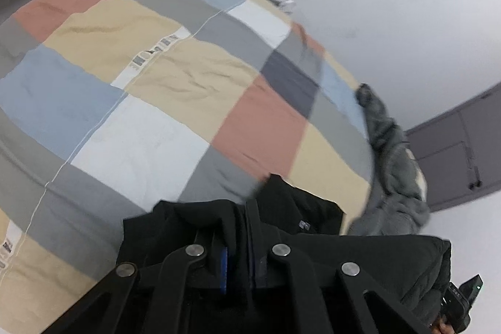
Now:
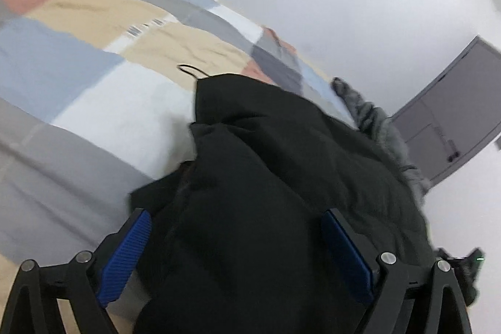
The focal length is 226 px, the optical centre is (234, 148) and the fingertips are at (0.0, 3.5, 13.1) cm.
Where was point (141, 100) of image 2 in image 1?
[138, 137]
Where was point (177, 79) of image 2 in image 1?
[172, 112]
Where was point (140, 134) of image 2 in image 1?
[135, 169]
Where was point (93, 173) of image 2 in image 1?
[99, 202]
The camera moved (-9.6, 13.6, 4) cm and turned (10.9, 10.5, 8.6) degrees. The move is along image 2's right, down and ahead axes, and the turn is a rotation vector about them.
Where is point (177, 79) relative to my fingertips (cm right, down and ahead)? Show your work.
Same point in image 1: (172, 112)
Lens distortion: small
Corrected for the turn = (172, 112) rotated by (-10.9, -10.5, -8.6) degrees = (124, 168)
Disparity in y = 168 - 79 = 89 px
Pixels from centre = 168 - 148 = 20 px
Depth = (focal length * move down - pixels from centre * move ahead) / disparity = (226 * 13.6 - 20 * 4) / 89 = (3073.6 - 80) / 89 = 2993.6 / 89 = 33.6 cm
Right of the camera ≈ -9.1 cm
Down from the camera ≈ -10.8 cm
From the fingertips = (right, down, depth) - fingertips = (-9.1, -10.8, 33.6) - (0.0, 3.5, 13.1) = (-9.1, -14.3, 20.5) cm
Between the fingers? no
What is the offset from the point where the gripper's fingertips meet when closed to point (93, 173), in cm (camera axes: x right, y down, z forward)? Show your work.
Same point in image 1: (99, 202)
Lens distortion: too large to triangulate
Depth ≈ 17.6 cm
Right of the camera ≈ -13.0 cm
Down from the camera ≈ 2.3 cm
From the fingertips = (right, down, depth) - fingertips = (-13.0, 2.3, 17.6) - (0.0, 3.5, 13.1) = (-13.0, -1.2, 4.5) cm
Between the fingers? no
